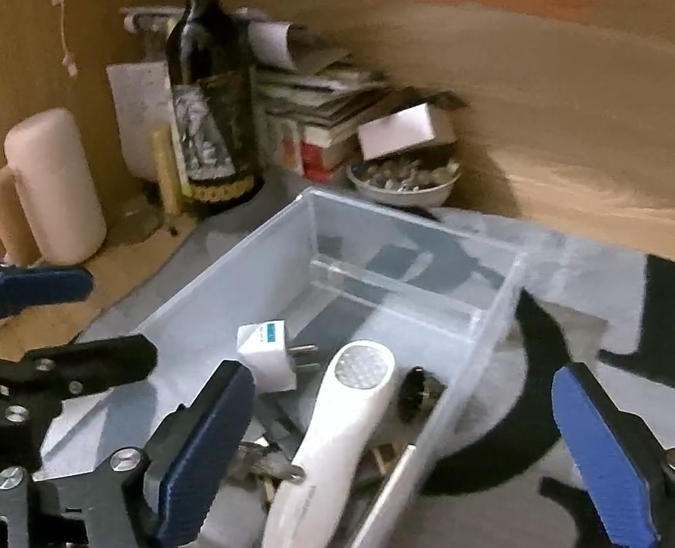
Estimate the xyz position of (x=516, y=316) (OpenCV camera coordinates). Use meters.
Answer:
(0.131, 0.033, 0.309)

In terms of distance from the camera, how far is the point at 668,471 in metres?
0.061

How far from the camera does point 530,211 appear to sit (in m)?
0.427

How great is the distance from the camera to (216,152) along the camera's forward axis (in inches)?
14.38

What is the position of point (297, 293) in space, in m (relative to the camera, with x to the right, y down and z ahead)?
(-0.031, 0.015, 0.345)

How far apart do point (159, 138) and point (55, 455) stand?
0.323 m

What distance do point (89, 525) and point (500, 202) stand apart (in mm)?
454

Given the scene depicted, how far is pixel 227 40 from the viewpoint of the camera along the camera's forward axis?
1.062 ft

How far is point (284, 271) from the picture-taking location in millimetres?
322

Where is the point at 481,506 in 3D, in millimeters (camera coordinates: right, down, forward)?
(71, 124, 203)

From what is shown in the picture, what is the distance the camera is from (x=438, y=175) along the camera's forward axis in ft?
1.289

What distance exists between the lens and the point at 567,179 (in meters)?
0.387

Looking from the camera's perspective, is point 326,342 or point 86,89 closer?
point 326,342

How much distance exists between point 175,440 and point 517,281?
22.1 cm

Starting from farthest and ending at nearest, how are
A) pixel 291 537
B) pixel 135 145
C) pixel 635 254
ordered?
pixel 135 145 → pixel 635 254 → pixel 291 537

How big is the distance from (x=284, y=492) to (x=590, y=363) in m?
0.215

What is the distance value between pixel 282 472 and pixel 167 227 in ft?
1.102

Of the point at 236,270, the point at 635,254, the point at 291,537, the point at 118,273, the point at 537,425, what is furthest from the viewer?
the point at 118,273

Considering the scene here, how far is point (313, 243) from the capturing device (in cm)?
34.2

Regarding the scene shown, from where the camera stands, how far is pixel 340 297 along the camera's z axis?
340mm

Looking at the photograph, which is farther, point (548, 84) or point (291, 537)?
point (548, 84)

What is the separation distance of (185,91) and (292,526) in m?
0.321

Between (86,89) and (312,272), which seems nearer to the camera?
(312,272)
